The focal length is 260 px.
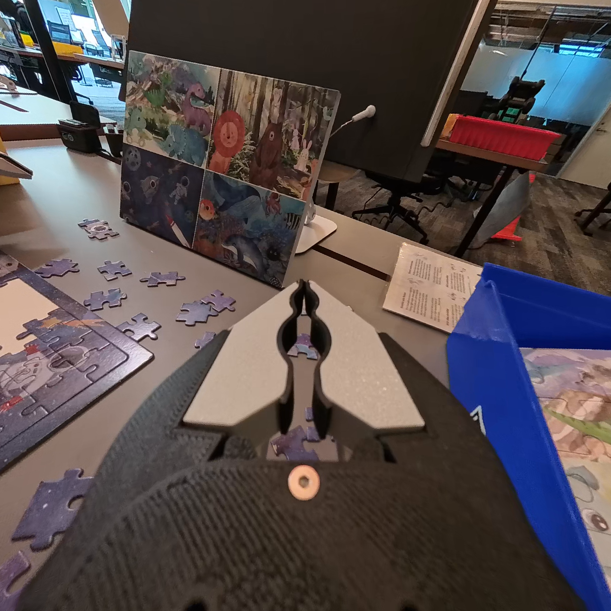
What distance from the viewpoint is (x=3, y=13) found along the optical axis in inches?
110.17

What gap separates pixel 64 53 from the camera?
272.0 cm

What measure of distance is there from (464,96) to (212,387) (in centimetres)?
260.5

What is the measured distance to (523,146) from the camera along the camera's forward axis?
45.67 inches

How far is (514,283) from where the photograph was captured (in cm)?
24.8

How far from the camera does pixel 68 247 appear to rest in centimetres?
34.2

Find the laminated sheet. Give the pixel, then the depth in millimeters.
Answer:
(433,291), 384 millimeters

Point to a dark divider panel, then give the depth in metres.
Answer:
[297,49], 0.287 metres

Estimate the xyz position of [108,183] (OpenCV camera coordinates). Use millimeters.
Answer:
(-391, -243, 510)

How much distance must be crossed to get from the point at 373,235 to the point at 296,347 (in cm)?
33.3

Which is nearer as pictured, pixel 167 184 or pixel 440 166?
pixel 167 184

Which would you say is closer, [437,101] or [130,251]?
[437,101]

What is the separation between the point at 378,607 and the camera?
0.121 ft

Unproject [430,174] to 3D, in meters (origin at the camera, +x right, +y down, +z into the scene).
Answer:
(0.966, -1.015, 1.982)

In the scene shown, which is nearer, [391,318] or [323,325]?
[323,325]

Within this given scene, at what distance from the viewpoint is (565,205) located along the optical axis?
12.296 ft

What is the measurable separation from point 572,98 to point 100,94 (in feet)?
26.909

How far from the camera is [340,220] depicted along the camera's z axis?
21.32 inches

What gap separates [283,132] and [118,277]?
261 mm
